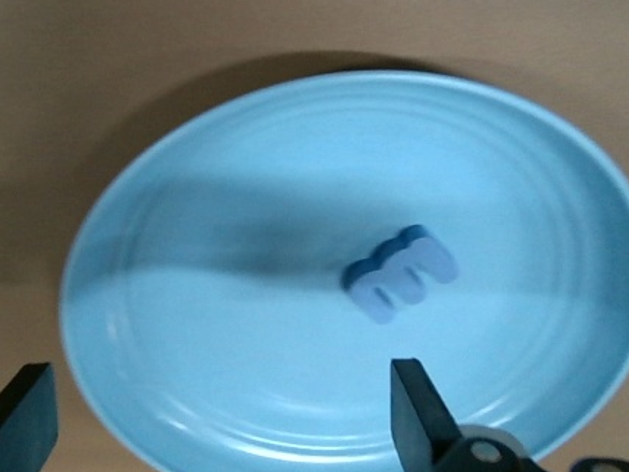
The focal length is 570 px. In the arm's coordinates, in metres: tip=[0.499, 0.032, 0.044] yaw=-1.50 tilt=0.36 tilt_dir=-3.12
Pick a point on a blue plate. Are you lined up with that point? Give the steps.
Blue plate: at (231, 249)
Going straight down, the gripper lands at: (232, 274)
Error right in the picture ~ 0.000 m
Error up in the picture ~ 0.011 m
Picture right, in the arm's axes = (cos(yaw), sin(yaw)) = (cos(-1.50), sin(-1.50)) = (0.071, -0.997)
Picture up, in the arm's axes = (-sin(yaw), cos(yaw)) = (0.997, 0.071)
Move = error right * picture right + error up * picture up = 0.000 * (0.071, -0.997) + 0.011 * (0.997, 0.071) = (0.011, 0.001) m
Target = tip + move = (0.499, 0.032) + (0.011, 0.001) = (0.510, 0.033) m
Length of the move = sqrt(0.011**2 + 0.001**2) = 0.011 m
Lined up (within 0.02 m)? 0.011 < 0.02, so yes
